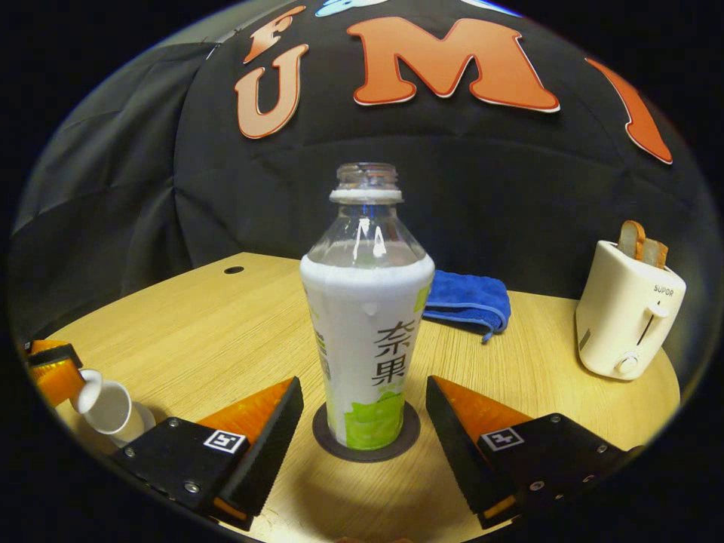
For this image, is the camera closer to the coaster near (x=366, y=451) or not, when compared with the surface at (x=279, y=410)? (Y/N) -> N
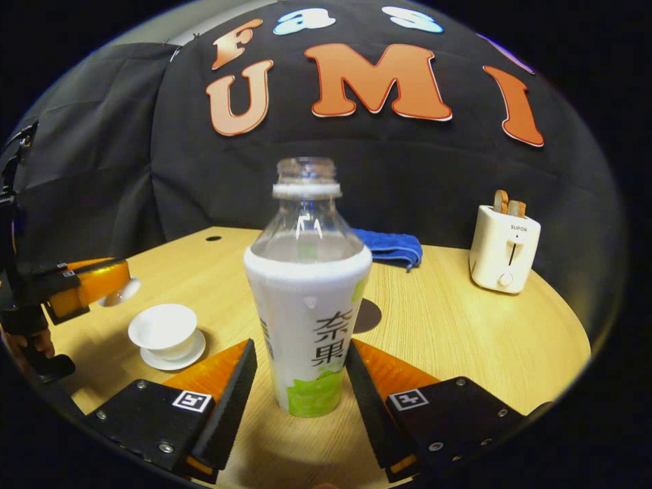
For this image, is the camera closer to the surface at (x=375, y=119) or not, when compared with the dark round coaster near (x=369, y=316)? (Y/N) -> N
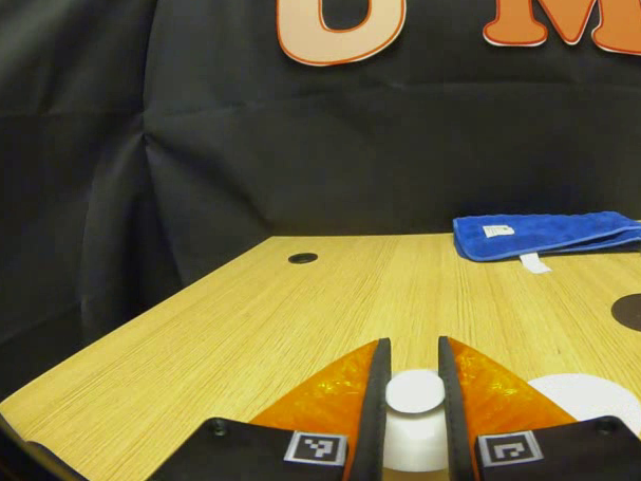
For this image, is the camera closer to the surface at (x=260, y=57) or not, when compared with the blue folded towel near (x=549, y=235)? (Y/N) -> N
